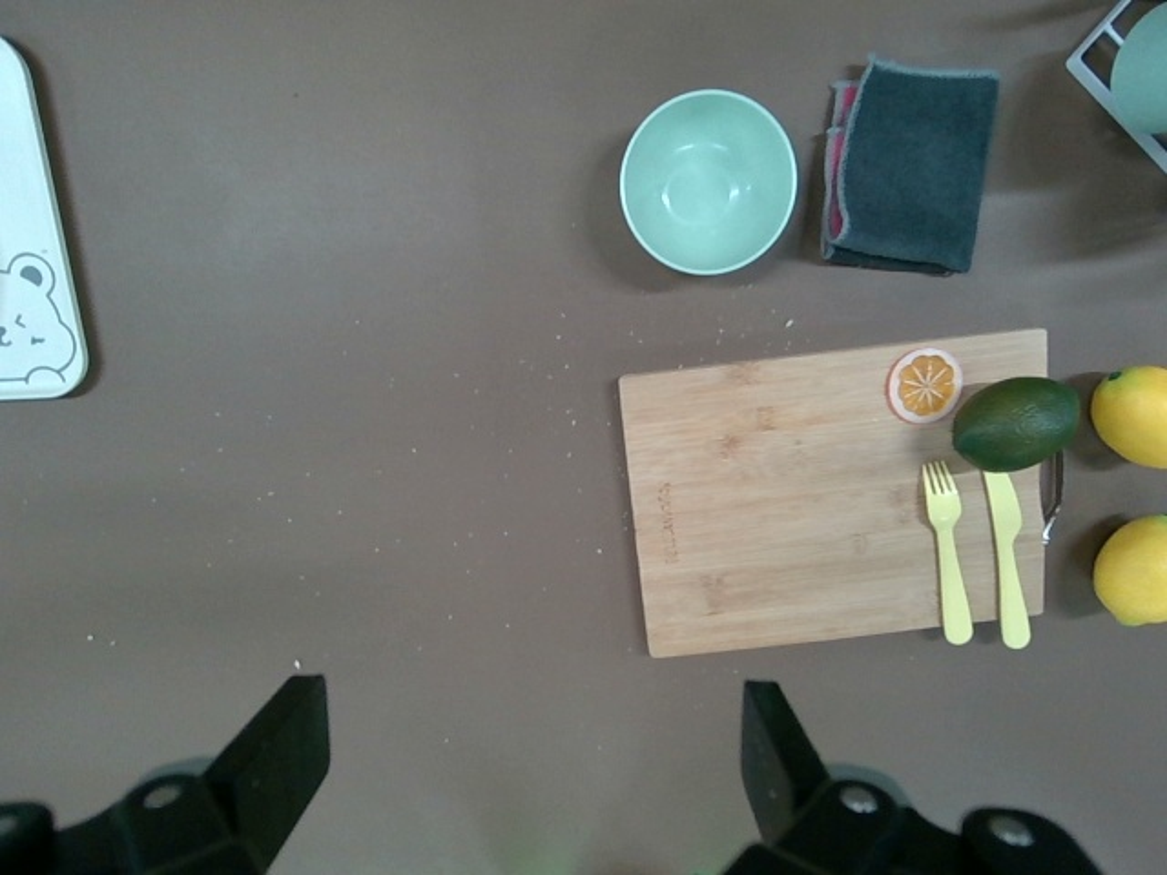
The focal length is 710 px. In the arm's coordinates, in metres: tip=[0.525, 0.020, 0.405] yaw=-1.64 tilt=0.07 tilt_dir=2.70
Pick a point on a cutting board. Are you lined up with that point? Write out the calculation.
Cutting board: at (784, 533)
Spot straight below the gripper: (581, 424)
Offset right in the picture ~ 0.163 m
Offset up in the picture ~ -0.089 m
Picture right, in the arm's axes = (cos(yaw), sin(yaw)) = (cos(-1.64), sin(-1.64)) = (-0.069, -0.998)
Picture up, in the arm's axes = (-sin(yaw), cos(yaw)) = (0.998, -0.069)
Move = offset right * picture right + offset up * picture up = 0.163 * (-0.069, -0.998) + (-0.089) * (0.998, -0.069) = (-0.100, -0.157) m
Target = tip + move = (0.525, 0.020) + (-0.100, -0.157) = (0.425, -0.137) m
Distance to move = sqrt((-0.100)**2 + (-0.157)**2) = 0.186 m
Lined up (within 0.02 m)? 0.186 >= 0.02, so no
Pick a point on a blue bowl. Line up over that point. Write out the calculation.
Blue bowl: at (706, 172)
Spot straight below the gripper: (581, 424)
Offset right in the picture ~ 0.095 m
Offset up in the picture ~ 0.188 m
Picture right, in the arm's axes = (cos(yaw), sin(yaw)) = (cos(-1.64), sin(-1.64)) = (-0.069, -0.998)
Picture up, in the arm's axes = (-sin(yaw), cos(yaw)) = (0.998, -0.069)
Move = offset right * picture right + offset up * picture up = 0.095 * (-0.069, -0.998) + 0.188 * (0.998, -0.069) = (0.181, -0.108) m
Target = tip + move = (0.525, 0.020) + (0.181, -0.108) = (0.706, -0.088) m
Distance to move = sqrt(0.181**2 + (-0.108)**2) = 0.211 m
Already lined up (within 0.02 m)? 0.211 >= 0.02, so no
